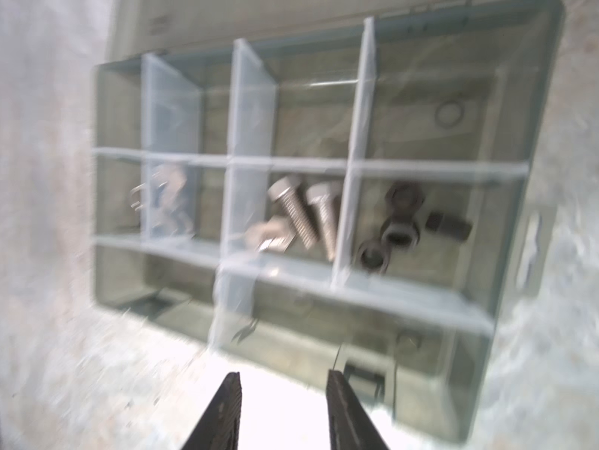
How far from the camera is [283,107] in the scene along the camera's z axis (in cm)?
20.3

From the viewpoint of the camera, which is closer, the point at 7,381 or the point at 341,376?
the point at 341,376

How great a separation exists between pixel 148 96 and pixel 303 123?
11.2 centimetres

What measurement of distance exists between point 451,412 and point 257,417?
0.538 ft

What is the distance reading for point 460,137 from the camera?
6.54 inches

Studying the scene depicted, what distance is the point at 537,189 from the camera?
156 mm

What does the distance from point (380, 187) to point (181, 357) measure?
25.0 centimetres

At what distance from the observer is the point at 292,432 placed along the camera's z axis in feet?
0.693

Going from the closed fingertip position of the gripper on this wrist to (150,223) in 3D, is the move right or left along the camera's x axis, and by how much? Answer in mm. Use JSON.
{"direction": "left", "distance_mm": 108}

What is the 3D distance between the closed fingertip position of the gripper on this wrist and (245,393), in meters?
0.170

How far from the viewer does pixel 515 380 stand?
160mm

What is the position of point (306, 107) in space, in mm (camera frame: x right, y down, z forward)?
(4, -82, 197)

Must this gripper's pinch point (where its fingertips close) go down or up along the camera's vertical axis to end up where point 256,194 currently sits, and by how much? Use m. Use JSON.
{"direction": "up", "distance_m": 0.077}

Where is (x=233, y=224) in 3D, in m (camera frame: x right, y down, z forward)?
(-0.045, 0.000, 0.163)

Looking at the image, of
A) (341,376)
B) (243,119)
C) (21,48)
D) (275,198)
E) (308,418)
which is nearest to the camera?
(341,376)

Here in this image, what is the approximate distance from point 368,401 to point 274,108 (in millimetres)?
201

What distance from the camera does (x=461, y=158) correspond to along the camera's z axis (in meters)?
0.166

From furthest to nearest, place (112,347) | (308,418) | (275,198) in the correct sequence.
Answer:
(112,347) → (308,418) → (275,198)

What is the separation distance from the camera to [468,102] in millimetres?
165

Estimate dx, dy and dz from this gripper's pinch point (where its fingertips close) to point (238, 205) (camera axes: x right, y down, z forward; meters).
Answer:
(-0.035, -0.068, 0.077)

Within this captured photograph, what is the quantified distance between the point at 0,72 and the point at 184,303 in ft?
1.472

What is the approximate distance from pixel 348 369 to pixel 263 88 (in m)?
0.192

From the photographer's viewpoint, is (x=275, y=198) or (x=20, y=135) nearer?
(x=275, y=198)

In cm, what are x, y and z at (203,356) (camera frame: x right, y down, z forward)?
(-9.8, 12.5, 24.2)

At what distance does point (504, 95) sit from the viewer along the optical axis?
0.159m

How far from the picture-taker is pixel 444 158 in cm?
16.9

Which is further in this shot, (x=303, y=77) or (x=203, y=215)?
(x=203, y=215)
